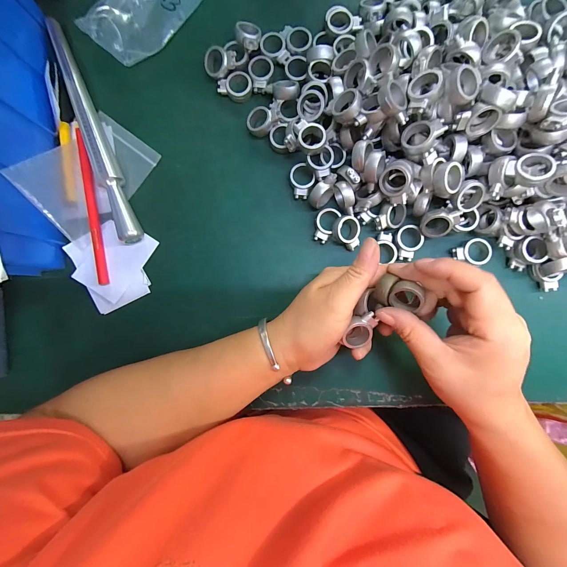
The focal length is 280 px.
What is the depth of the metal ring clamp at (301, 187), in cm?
27.1
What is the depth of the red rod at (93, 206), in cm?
27.1
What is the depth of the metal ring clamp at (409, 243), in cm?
26.3
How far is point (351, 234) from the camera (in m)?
0.256
